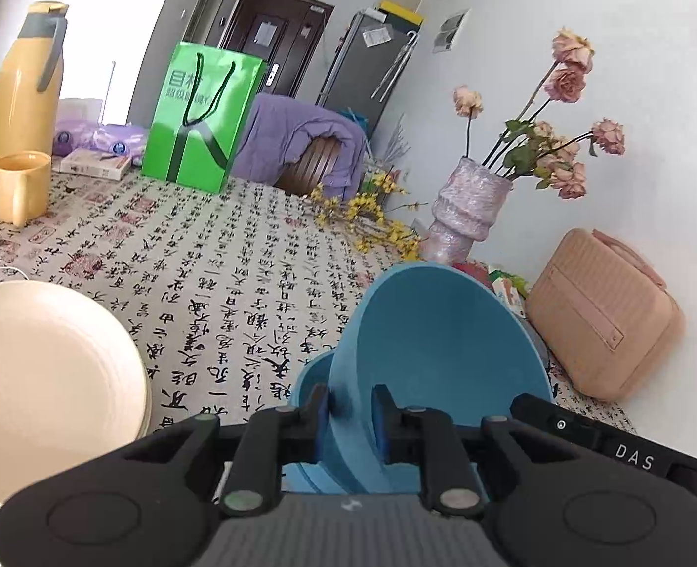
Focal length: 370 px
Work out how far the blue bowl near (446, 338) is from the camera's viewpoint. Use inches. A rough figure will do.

9

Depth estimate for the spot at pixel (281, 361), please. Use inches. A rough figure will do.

14

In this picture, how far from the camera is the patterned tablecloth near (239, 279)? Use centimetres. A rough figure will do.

44

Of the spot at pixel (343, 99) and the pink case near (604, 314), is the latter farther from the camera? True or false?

False

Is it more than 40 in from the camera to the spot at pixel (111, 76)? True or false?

True

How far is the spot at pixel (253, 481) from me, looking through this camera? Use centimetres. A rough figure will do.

6

